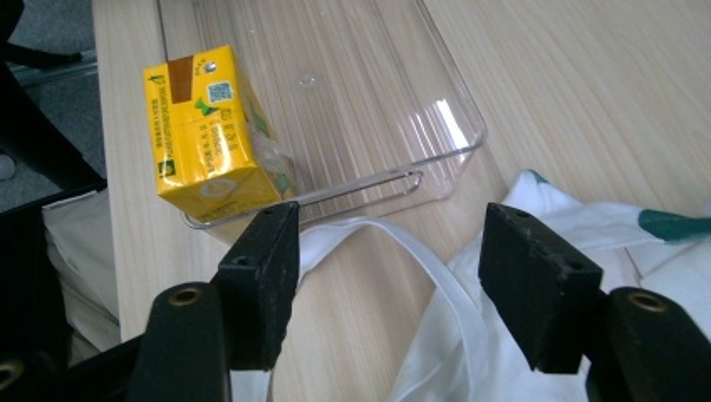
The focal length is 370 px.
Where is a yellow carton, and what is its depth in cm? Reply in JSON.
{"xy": [223, 163], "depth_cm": 14.1}
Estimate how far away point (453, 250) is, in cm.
23.6
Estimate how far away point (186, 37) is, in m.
0.312
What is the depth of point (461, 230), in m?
0.241
